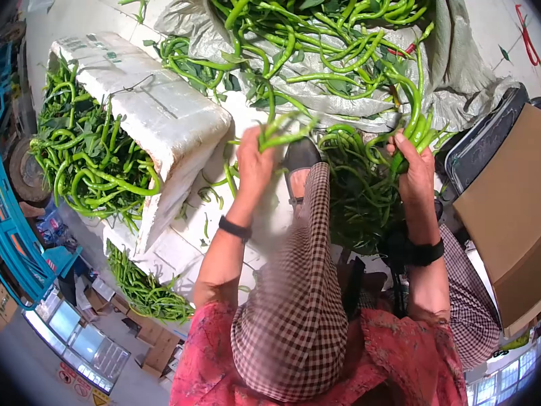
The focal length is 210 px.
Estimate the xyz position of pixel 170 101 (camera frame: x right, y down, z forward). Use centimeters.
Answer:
(-20.0, -19.9, 34.1)

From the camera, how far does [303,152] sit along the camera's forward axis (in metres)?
0.438

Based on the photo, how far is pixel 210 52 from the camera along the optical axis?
1.145 feet

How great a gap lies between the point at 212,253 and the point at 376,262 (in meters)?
0.555

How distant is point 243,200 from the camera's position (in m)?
0.375

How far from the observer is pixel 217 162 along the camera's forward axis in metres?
0.549

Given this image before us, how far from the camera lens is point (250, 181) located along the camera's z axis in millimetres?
370

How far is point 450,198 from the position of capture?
424 millimetres

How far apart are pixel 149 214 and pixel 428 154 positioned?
1.706 feet

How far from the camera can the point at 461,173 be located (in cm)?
29.9

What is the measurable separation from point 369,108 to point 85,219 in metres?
2.102

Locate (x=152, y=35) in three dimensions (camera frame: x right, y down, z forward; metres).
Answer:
(-0.330, -0.456, 0.363)

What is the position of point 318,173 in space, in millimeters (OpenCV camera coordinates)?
(75, -46, 318)

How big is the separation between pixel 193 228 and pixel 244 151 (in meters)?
0.498

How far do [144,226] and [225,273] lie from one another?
0.225m

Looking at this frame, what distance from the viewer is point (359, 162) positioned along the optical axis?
1.444ft

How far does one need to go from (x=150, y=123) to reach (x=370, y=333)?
16.23 inches

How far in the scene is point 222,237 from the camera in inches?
14.38
